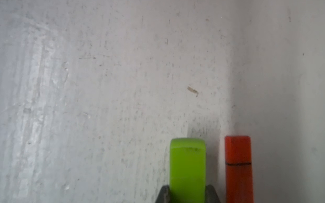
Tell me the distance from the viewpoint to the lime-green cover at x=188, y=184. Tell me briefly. Somewhere near 90 mm.
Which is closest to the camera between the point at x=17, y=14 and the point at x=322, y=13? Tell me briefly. Pretty sure it's the point at x=17, y=14.
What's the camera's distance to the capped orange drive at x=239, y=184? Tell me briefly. 110 mm.
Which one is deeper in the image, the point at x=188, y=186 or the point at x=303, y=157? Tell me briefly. The point at x=303, y=157, by depth.
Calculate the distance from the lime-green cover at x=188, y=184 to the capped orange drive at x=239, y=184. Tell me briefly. Around 43 mm.
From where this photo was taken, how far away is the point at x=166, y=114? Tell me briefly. About 117 mm from the camera.
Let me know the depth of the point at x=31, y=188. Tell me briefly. Estimated at 107 mm.
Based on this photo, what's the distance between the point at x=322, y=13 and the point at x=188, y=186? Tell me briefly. Somewhere around 182 mm.
